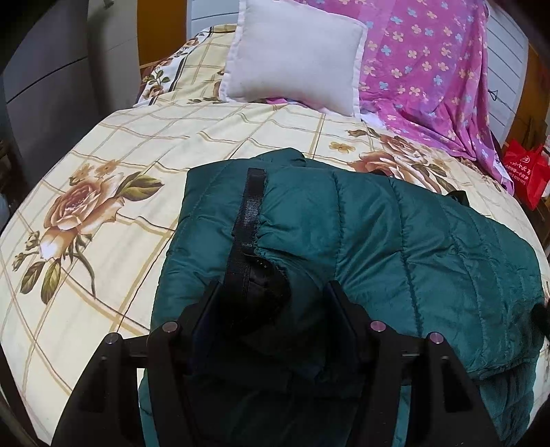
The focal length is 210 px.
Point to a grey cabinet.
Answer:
[45, 69]

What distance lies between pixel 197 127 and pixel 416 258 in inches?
15.40

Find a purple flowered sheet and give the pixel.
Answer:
[429,69]

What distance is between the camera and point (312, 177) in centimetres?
14.4

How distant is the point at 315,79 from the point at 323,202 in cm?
51.3

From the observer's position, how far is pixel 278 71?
1.442 feet

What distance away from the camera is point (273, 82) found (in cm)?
46.1

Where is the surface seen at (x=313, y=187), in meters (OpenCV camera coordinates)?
(0.026, -0.029, 0.138)

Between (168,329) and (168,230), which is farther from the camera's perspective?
(168,230)

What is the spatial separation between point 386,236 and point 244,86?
1.812ft

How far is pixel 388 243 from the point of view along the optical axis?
0.11m

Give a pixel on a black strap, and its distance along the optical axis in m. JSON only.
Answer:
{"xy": [249, 213], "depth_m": 0.127}

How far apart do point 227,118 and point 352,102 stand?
0.39m

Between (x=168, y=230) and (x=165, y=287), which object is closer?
(x=165, y=287)

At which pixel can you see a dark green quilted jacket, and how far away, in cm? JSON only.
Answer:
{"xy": [395, 240], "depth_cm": 11.3}

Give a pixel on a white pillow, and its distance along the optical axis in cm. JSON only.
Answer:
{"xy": [292, 55], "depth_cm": 41.4}

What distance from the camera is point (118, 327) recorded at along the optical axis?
4.81 inches

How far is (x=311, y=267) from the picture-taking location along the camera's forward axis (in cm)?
11.1

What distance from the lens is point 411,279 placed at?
0.10 m

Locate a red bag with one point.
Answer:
[526,171]

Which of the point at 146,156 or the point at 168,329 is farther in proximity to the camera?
the point at 146,156

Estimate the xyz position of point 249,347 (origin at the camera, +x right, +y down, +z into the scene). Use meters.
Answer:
(-0.013, 0.056, 0.090)

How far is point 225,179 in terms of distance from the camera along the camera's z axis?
156 millimetres
